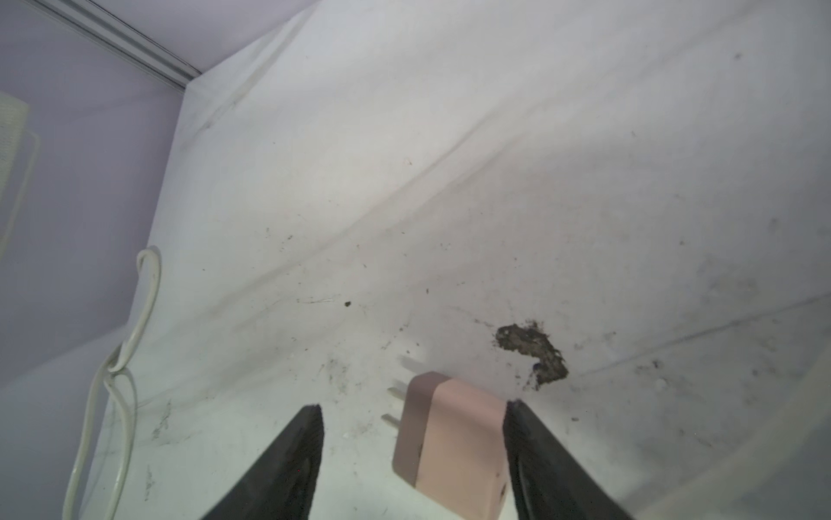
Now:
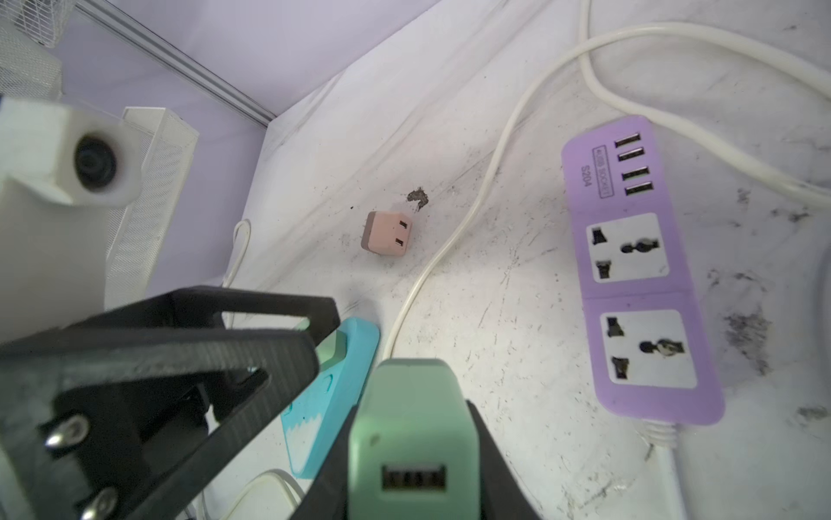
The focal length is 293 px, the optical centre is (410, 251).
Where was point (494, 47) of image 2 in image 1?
out of view
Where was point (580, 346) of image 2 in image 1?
out of view
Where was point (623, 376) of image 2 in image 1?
out of view
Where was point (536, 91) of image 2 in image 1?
out of view
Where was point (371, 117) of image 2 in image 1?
[380, 109]
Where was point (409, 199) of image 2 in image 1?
[504, 344]
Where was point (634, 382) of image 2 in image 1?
out of view
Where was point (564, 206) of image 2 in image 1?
out of view
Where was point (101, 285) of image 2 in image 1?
out of view
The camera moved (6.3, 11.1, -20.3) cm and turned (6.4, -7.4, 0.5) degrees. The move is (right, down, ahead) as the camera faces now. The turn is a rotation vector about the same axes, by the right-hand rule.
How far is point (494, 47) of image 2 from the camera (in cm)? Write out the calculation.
Same point in image 1: out of view, so can't triangulate
Estimated depth ≈ 31.0 cm
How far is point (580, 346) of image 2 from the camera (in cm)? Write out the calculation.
Same point in image 1: out of view, so can't triangulate
Estimated depth ≈ 19.1 cm
